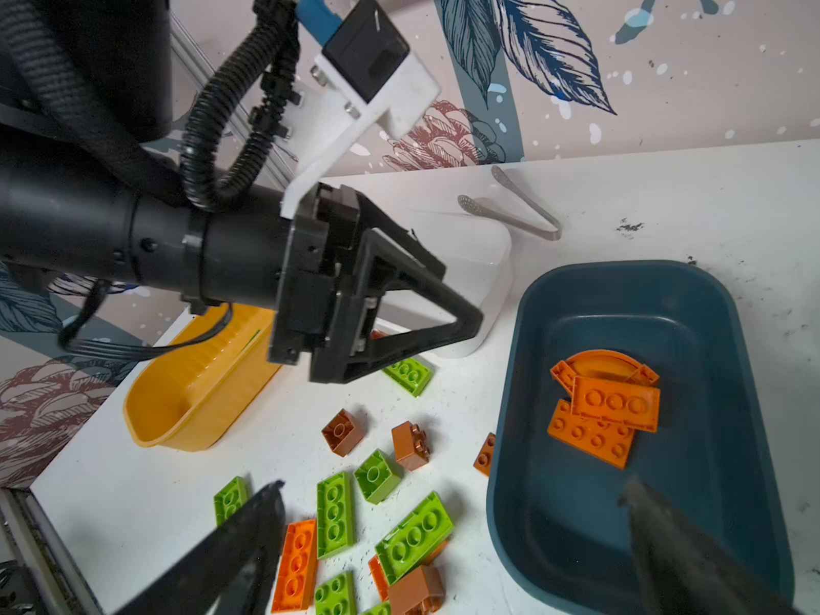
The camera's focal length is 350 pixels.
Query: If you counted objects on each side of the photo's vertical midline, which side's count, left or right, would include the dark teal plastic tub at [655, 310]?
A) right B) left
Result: A) right
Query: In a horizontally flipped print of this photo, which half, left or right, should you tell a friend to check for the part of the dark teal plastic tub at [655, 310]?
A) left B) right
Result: A) left
